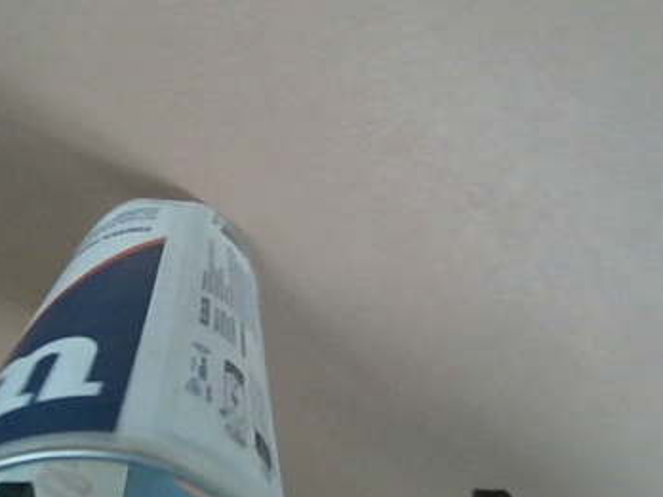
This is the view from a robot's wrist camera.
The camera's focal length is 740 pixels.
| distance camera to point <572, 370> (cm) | 37.0 |
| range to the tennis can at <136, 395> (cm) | 15.4 |
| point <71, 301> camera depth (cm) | 20.0 |
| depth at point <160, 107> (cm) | 30.0 |
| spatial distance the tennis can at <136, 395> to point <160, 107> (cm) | 17.4 |
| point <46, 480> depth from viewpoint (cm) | 19.9 |
